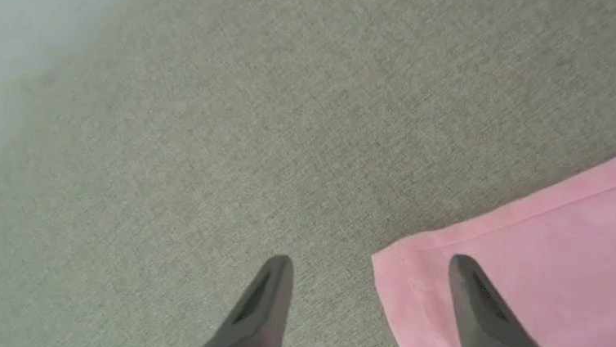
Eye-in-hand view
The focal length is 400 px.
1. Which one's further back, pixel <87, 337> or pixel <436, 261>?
pixel <87, 337>
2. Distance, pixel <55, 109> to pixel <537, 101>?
around 28.2 cm
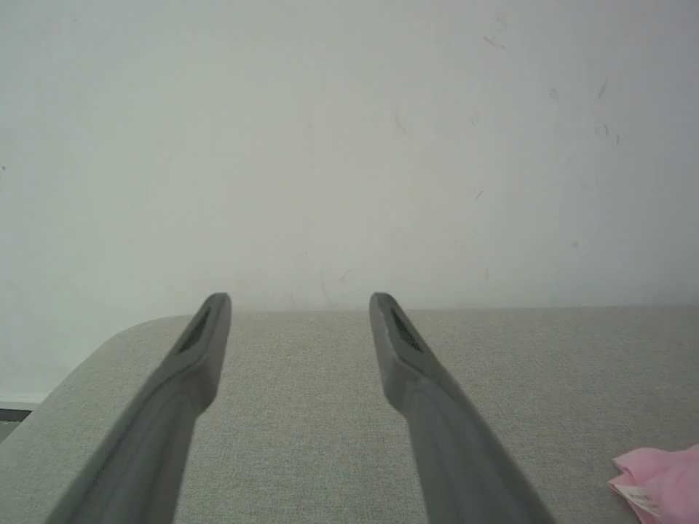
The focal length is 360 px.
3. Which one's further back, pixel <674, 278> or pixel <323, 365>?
pixel <674, 278>
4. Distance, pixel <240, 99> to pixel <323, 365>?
around 37.7 cm
